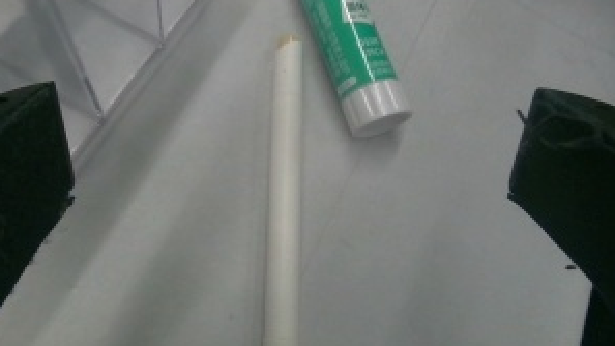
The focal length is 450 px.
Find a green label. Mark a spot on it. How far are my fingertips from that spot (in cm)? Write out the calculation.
Where the fingertips would meet: pixel (280, 123), depth ≈ 10.8 cm
Green label: pixel (346, 27), depth ≈ 18.0 cm
Ahead = object depth - fingertip depth = 18.0 - 10.8 = 7.2 cm
Right of the fingertips ≈ 3.0 cm
Down from the fingertips ≈ -4.2 cm
Total distance = √(ahead² + right² + down²) = √(7.2² + 3.0² + (-4.2)²) = 8.9 cm
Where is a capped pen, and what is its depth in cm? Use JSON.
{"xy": [284, 206], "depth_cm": 16.6}
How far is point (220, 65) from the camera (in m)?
0.194
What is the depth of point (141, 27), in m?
0.185
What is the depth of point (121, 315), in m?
0.153
